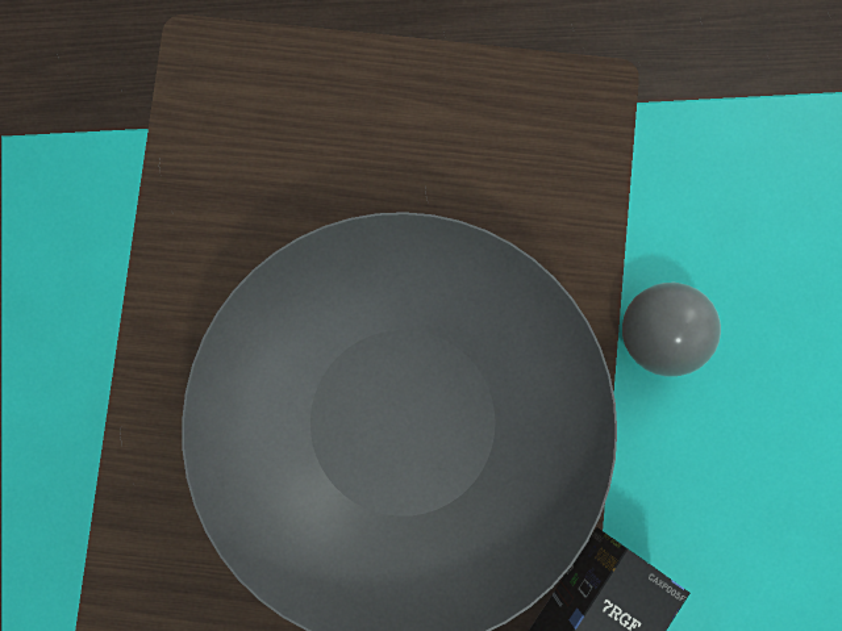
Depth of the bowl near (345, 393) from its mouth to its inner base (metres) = 0.074
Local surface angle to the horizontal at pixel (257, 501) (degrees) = 45
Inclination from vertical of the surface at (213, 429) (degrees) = 29
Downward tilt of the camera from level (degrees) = 84
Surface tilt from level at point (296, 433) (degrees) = 29
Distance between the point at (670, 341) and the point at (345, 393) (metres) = 0.198
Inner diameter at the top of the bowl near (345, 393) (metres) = 0.230
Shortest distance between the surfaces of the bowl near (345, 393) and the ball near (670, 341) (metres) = 0.034
